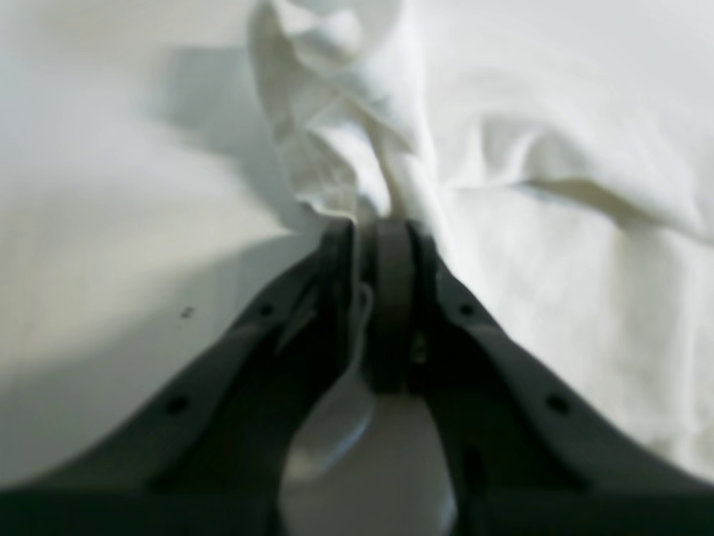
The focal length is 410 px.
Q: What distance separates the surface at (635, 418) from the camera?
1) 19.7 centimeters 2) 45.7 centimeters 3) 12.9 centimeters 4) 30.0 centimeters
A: 3) 12.9 centimeters
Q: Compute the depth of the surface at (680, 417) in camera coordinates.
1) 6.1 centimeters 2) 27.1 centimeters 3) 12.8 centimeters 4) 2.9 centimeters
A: 3) 12.8 centimeters
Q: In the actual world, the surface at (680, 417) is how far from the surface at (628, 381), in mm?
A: 19 millimeters
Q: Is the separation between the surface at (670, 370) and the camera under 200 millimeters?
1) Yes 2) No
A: 1) Yes
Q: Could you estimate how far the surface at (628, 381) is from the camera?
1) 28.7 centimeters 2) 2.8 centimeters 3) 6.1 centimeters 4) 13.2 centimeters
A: 4) 13.2 centimeters
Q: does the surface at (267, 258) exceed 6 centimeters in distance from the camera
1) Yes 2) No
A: 1) Yes
